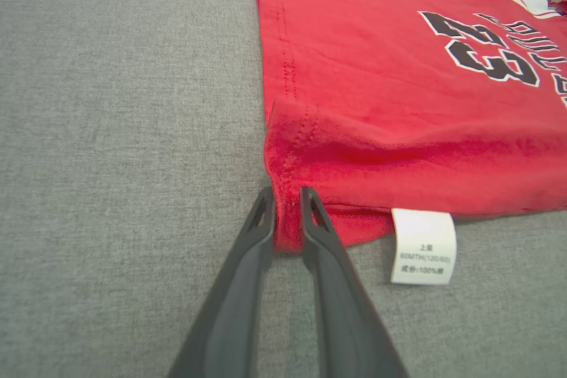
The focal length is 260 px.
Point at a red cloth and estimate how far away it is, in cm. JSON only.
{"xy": [411, 130], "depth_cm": 13.8}
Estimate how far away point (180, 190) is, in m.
0.103
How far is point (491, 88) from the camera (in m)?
0.167
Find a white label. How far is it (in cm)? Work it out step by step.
Position in the image: (424, 259)
Edges: (423, 284), (424, 211)
Apparent size = √((424 − 423)² + (284 − 211)²) = 73 px
Actual size ≈ 2.9 cm
Depth = focal length × actual size ÷ apparent size = 260 × 2.9 ÷ 73 = 10.3 cm
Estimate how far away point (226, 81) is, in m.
0.131
